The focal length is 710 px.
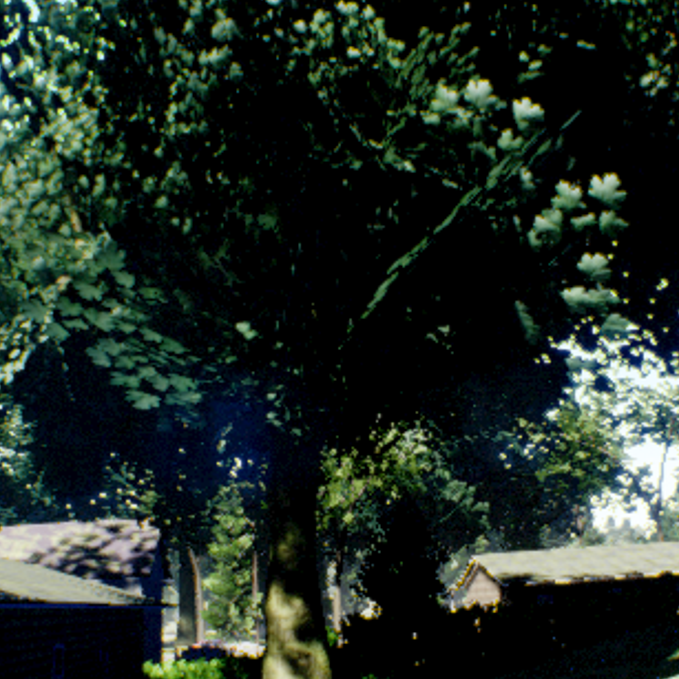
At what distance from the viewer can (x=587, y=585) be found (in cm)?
4512

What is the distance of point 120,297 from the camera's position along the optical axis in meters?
19.0

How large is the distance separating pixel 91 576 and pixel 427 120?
43.5m

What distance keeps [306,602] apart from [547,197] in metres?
12.9

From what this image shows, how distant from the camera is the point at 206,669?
32.5 meters

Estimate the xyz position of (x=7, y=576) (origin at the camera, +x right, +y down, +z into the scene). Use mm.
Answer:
(-7846, 5712, 16705)

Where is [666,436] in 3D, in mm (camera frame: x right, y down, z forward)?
(29851, 9069, 62048)

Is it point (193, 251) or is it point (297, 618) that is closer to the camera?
point (193, 251)

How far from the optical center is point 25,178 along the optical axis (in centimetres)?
1884

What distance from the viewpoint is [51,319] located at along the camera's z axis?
16277 millimetres

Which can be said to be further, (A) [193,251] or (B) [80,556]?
(B) [80,556]

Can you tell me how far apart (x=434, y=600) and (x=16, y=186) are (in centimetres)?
2535

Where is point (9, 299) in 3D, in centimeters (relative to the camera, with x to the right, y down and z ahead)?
(-721, -74, 1631)

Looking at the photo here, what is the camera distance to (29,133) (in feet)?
46.3

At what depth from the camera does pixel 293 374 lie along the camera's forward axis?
1437cm

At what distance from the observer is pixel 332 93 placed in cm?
1255

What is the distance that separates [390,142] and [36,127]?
5.96 m

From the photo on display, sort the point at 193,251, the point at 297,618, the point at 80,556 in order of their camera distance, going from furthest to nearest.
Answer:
the point at 80,556
the point at 297,618
the point at 193,251

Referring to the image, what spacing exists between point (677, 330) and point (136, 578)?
3829cm

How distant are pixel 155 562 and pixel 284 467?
122ft

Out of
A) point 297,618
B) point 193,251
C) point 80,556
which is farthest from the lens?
point 80,556

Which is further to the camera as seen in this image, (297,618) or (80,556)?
(80,556)

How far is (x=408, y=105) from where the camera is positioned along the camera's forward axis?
11.8m
